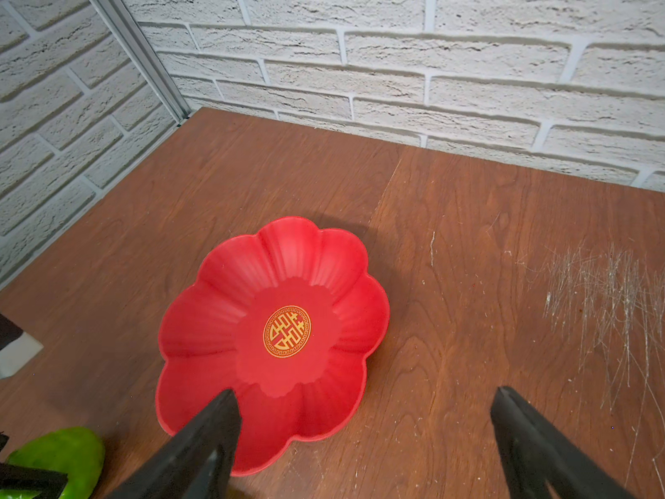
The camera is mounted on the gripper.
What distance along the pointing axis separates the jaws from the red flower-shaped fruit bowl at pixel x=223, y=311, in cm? 22.3
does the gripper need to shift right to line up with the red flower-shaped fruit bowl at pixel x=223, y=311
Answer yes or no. no
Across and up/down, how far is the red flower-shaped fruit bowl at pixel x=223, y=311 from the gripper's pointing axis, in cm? left: 17.6 and down: 14.6
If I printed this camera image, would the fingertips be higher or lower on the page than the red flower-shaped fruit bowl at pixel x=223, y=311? lower
